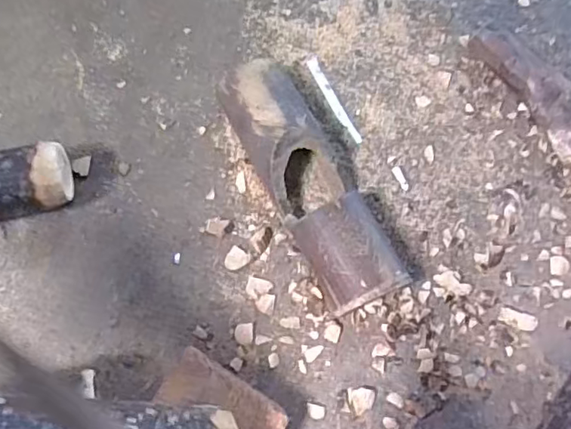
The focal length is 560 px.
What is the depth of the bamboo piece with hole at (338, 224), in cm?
58.8
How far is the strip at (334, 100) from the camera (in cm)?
65.3
